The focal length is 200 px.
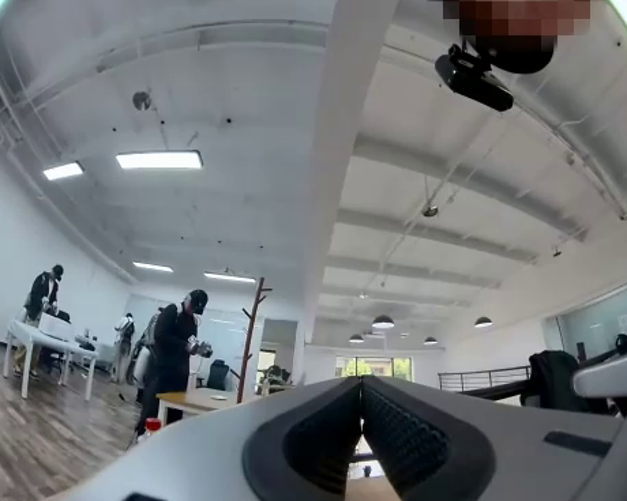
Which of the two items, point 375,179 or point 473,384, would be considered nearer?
point 375,179

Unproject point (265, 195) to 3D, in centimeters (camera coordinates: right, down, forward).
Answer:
(-85.8, -96.8, 367.6)

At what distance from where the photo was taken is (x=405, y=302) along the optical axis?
5.86m

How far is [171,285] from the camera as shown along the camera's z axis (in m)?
5.86

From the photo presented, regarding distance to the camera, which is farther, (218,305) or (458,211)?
(218,305)

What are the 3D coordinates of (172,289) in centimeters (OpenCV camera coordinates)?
(-427.5, 103.9, 579.1)

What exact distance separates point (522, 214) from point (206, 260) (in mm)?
7583

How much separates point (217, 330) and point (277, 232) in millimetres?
3187

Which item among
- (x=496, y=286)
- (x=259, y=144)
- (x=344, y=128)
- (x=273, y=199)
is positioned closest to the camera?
(x=344, y=128)

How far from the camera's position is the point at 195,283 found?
5890mm

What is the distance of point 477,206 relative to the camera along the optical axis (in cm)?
295.2

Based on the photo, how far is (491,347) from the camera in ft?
14.47

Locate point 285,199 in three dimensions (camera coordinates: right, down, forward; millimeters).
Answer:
(-500, -898, 3689)

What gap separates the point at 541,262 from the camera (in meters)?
3.45

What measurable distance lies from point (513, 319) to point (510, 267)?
1582mm

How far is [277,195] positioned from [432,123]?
102.87 inches

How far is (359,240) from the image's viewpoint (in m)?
4.42

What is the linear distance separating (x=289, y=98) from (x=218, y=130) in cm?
110.0

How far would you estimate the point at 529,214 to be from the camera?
2402 mm

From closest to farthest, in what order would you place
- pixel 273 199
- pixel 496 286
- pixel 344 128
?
pixel 344 128, pixel 273 199, pixel 496 286

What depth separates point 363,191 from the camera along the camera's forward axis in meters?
3.35

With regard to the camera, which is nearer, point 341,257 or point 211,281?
point 341,257

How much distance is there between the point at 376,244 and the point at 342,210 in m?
1.22
